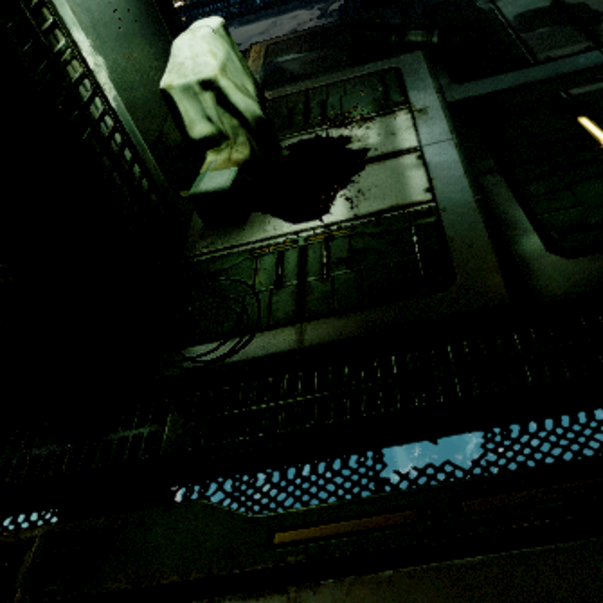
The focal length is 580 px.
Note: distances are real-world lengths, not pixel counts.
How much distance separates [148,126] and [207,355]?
80.7 inches

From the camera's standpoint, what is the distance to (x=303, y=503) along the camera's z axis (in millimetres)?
2564

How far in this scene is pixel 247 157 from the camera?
4191 millimetres

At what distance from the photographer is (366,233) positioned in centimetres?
363

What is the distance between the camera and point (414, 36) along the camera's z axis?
21.4 ft

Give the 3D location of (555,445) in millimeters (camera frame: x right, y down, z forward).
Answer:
(1082, 601, 2352)

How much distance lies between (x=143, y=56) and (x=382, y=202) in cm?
231

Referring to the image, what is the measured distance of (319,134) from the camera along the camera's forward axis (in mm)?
4743

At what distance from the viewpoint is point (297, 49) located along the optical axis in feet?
26.7

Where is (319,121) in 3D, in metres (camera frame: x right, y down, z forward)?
(0.19, -1.57, 4.93)

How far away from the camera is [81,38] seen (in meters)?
3.67

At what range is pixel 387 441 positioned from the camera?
8.48 ft

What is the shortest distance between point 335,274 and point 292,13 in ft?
31.6

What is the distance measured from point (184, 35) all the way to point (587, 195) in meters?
3.10

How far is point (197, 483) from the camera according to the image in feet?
9.26

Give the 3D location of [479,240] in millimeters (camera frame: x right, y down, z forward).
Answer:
(1061, -366, 3267)

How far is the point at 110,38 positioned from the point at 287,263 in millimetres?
2068
